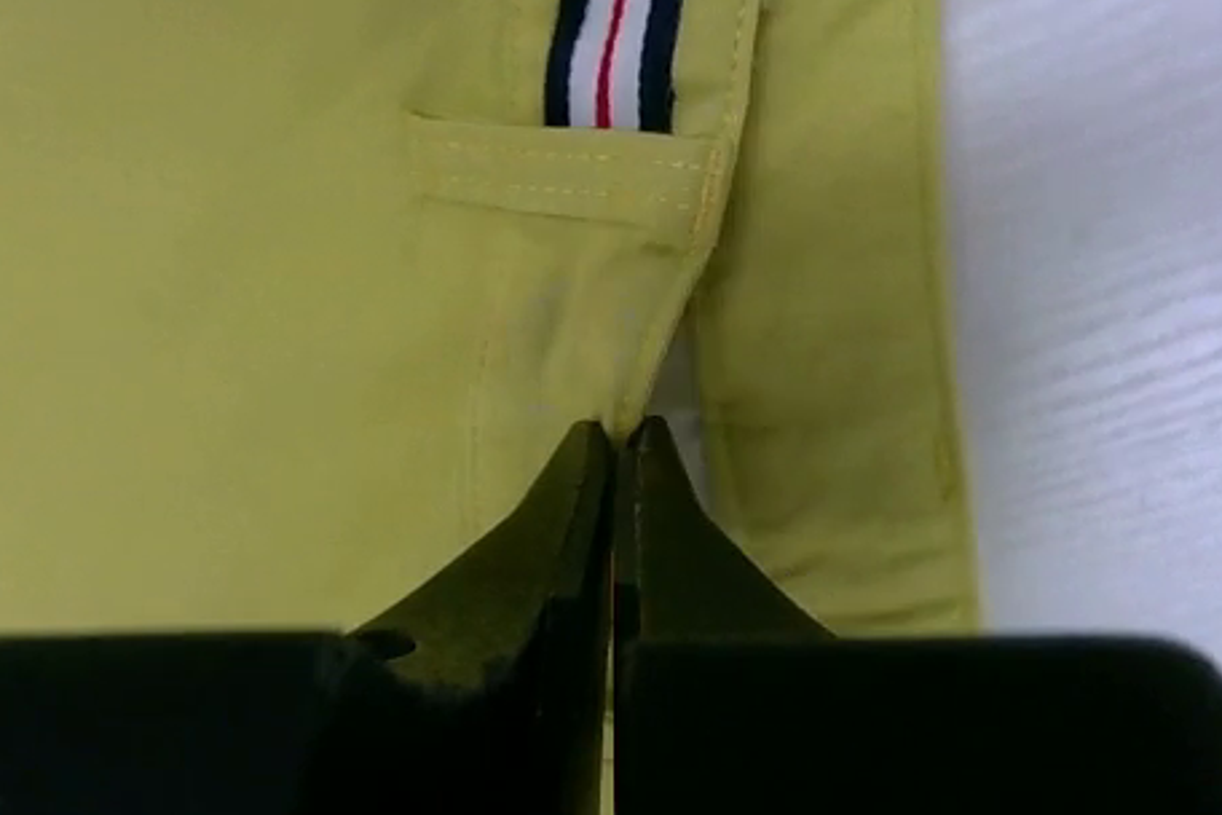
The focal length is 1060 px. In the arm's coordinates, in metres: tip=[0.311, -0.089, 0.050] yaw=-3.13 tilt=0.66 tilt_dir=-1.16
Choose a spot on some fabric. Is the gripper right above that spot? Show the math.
Fabric: at (223, 269)
Going straight down, the gripper lands at: (654, 408)
Gap right in the image: about -0.076 m
Gap up in the image: about 0.018 m
Image right, in the arm's axes = (cos(yaw), sin(yaw)) = (cos(-3.13), sin(-3.13)) = (-1.000, -0.012)
Image up, in the arm's axes = (-sin(yaw), cos(yaw)) = (0.012, -1.000)
Move = gap right * image right + gap up * image up = -0.076 * (-1.000, -0.012) + 0.018 * (0.012, -1.000) = (0.076, -0.017) m
New position = tip + move = (0.311, -0.089) + (0.076, -0.017) = (0.387, -0.106) m
Length of the move = sqrt(0.076^2 + (-0.017)^2) = 0.078 m
Lined up (within 0.02 m)? 0.078 >= 0.02, so no
